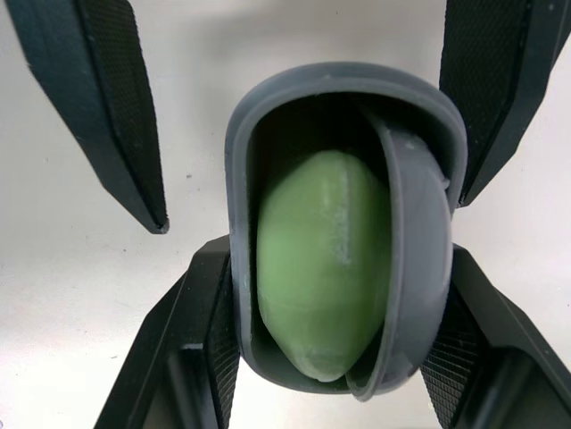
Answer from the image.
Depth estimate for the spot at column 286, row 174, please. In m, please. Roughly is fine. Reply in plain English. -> The spot at column 286, row 174 has a depth from the camera of 0.06 m.
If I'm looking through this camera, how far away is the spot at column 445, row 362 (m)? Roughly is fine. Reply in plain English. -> Seen from the camera, the spot at column 445, row 362 lies at a depth of 0.07 m.
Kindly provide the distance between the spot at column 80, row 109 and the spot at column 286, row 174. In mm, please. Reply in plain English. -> As the crow flies, the spot at column 80, row 109 to the spot at column 286, row 174 is 39 mm.
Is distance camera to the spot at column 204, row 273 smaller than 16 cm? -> Yes.
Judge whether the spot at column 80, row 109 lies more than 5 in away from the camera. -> No.
